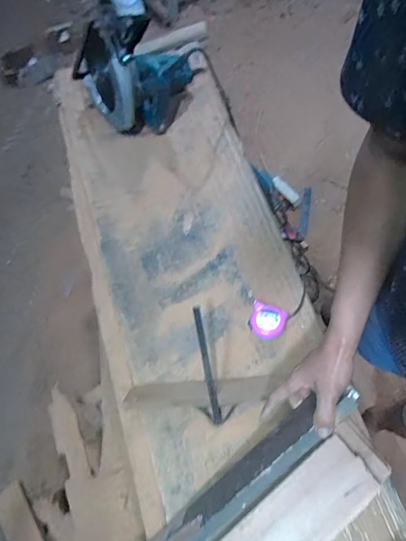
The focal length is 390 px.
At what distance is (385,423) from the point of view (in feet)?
3.307

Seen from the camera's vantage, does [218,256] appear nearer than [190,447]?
No

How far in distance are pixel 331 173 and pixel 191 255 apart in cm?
121.9

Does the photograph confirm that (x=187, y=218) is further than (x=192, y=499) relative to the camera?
Yes

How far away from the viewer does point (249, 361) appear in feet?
2.365

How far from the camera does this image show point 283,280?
78.1 centimetres

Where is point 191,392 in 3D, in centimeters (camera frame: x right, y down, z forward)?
(-1.7, 21.7, 67.3)

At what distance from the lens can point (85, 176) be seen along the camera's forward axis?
101.4 centimetres

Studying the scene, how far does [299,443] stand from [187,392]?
267 mm

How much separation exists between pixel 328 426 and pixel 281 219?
1316 mm

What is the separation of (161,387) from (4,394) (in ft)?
3.986

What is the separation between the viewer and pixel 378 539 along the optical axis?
534 millimetres

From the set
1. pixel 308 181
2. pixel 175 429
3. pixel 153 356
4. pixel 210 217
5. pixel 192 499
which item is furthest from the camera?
pixel 308 181

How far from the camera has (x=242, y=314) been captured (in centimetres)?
76.5

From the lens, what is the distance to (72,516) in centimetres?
85.9

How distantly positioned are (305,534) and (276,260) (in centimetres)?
50.5

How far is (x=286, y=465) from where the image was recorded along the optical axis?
46.6cm

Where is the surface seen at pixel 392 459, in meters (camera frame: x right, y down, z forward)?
(0.610, 0.605, 1.091)

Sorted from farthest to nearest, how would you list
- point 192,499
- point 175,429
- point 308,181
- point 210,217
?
point 308,181, point 210,217, point 175,429, point 192,499

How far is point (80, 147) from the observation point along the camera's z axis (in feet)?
3.493

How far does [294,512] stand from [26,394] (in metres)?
1.441

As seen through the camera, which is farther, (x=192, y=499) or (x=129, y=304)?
(x=129, y=304)

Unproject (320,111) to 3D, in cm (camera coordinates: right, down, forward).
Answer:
(66.0, -86.0, 214.8)
